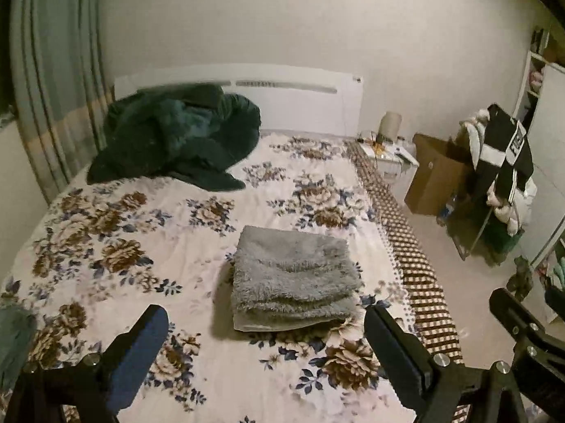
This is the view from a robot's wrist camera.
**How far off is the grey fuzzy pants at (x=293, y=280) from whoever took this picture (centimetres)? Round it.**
about 54 centimetres

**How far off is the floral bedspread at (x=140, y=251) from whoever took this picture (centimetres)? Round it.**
about 79 centimetres

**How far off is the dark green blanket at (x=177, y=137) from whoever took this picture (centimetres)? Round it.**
about 102 centimetres

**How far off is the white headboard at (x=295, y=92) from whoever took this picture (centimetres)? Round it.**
about 150 centimetres

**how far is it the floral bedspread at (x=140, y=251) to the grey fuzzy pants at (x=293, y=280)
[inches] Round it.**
about 22 inches

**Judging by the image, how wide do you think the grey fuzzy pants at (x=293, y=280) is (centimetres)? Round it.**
about 29 centimetres

